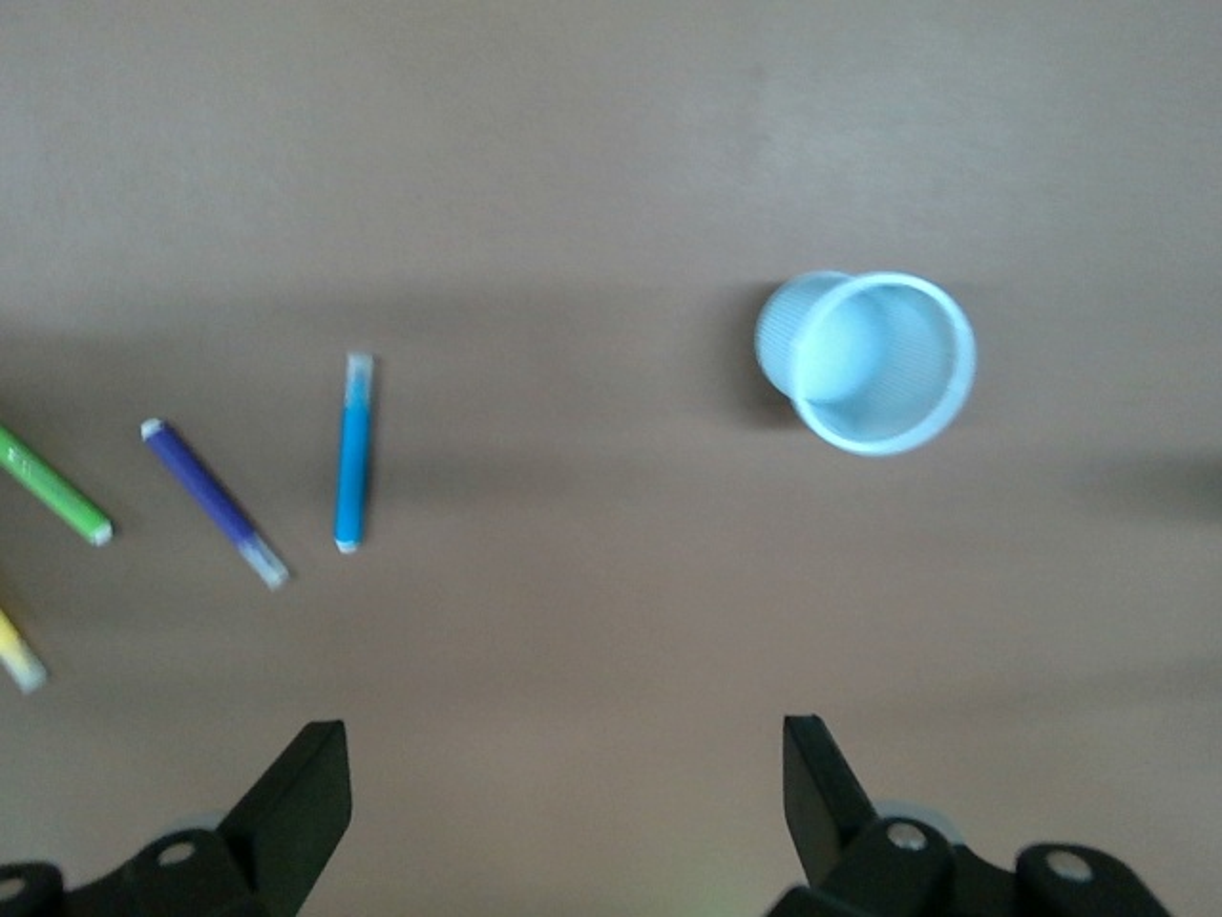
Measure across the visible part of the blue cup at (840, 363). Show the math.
Actual span: about 10.9 cm
Edges: (761, 361), (975, 367)
Apparent span = sqrt((975 - 761)^2 + (367 - 361)^2) = 214 px
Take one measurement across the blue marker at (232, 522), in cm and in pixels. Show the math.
Actual span: about 13.6 cm
Edges: (146, 420), (283, 582)
Apparent span = sqrt((283 - 146)^2 + (582 - 420)^2) = 212 px
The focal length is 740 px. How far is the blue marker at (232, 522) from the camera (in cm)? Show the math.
Depth = focal length * actual span / apparent span = 740 * 13.6 / 212 = 47.5 cm
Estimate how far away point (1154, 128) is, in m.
0.416
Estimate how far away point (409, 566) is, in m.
0.508
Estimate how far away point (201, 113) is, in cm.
42.3
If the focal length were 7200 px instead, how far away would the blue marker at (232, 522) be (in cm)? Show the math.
Depth = focal length * actual span / apparent span = 7200 * 13.6 / 212 = 461.9 cm
